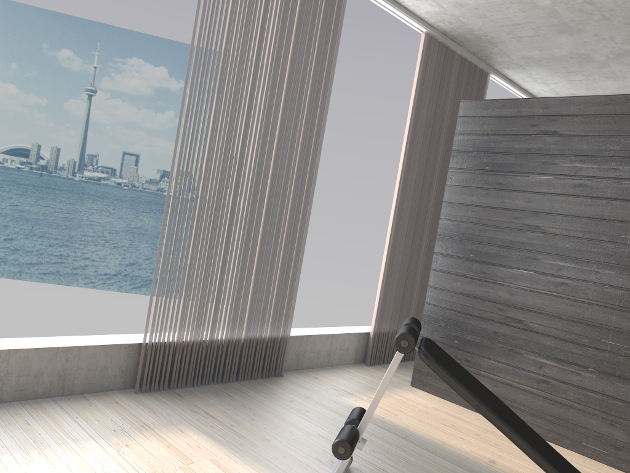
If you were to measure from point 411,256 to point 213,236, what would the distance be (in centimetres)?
203

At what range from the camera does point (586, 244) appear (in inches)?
130

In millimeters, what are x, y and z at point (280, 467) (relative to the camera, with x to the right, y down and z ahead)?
(-154, 1019, 2414)

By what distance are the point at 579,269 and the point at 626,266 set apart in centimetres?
26

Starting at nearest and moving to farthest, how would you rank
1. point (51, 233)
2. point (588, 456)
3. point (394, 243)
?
point (588, 456)
point (394, 243)
point (51, 233)

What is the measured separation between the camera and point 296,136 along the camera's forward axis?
11.6 feet

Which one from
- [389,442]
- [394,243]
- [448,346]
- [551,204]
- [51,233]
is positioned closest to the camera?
[389,442]

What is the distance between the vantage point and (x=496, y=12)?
3865mm

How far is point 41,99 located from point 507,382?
31.7m

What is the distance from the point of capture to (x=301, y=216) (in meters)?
3.69

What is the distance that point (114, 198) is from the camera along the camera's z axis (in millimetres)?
30914

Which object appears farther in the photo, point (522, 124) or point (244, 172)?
point (522, 124)

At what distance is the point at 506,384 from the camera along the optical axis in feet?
11.7

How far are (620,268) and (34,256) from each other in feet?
105

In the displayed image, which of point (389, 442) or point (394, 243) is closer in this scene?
point (389, 442)

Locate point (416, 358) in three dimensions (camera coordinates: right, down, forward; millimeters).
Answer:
(753, 909, 4059)

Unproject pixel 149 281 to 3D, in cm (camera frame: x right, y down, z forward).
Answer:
(-964, 263, 3171)

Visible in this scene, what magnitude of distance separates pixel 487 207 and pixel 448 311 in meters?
0.79

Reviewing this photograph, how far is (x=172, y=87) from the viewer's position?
3128 centimetres

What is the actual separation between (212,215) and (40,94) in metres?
30.9

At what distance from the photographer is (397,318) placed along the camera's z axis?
4635 mm

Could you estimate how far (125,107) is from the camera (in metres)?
30.7

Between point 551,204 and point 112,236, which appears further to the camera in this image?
point 112,236
